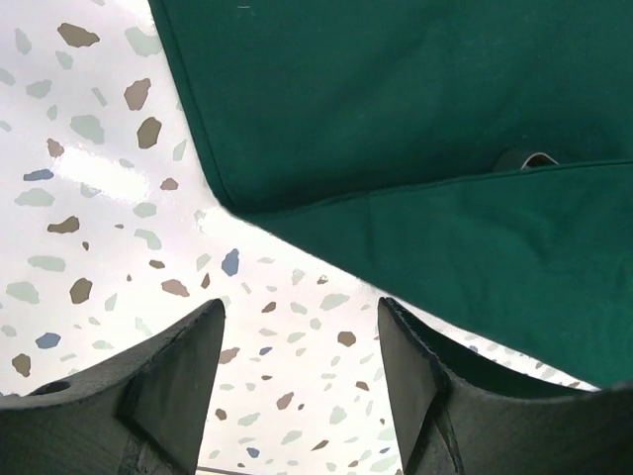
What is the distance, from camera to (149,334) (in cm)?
28.6

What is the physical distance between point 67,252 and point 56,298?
35 mm

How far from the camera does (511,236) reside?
0.32m

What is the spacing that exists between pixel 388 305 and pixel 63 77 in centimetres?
22.1

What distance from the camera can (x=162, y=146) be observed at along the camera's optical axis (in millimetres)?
242

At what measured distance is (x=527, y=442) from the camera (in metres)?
0.05

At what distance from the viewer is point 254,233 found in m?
0.28

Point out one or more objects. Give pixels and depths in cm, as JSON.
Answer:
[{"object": "cloth", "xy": [396, 120], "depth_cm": 27.2}]

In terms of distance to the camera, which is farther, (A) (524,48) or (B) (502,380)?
(A) (524,48)

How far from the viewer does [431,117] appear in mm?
278

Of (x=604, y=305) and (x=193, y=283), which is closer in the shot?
(x=193, y=283)

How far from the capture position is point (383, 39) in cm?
24.9

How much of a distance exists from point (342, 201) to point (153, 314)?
0.16m

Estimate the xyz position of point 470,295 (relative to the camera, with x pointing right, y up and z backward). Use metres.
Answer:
(0.132, -0.049, -0.344)

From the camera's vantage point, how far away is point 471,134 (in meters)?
0.29

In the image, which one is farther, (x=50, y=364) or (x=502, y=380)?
(x=50, y=364)

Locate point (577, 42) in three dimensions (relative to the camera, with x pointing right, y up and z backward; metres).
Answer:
(0.189, 0.148, -0.284)

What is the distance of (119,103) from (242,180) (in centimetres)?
8.6
